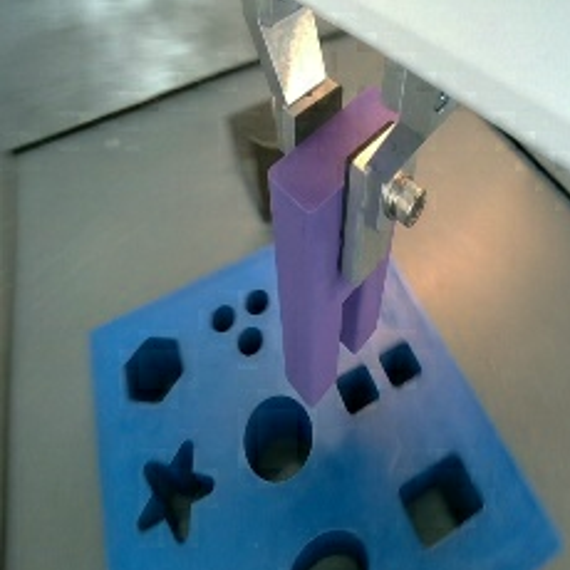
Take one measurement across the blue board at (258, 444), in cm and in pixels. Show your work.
Real size ~ 24.4 cm
Edges: (99, 456), (492, 427)
Size in the image = sqrt((492 - 99)**2 + (456 - 427)**2) = 394 px
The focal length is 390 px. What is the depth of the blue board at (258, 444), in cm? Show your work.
Depth = focal length * real size / size in the image = 390 * 24.4 / 394 = 24.2 cm
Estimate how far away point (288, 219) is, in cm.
12.7
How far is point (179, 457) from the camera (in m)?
0.243
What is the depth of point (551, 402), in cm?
29.5
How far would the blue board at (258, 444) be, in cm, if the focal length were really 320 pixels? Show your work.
Depth = focal length * real size / size in the image = 320 * 24.4 / 394 = 19.8 cm
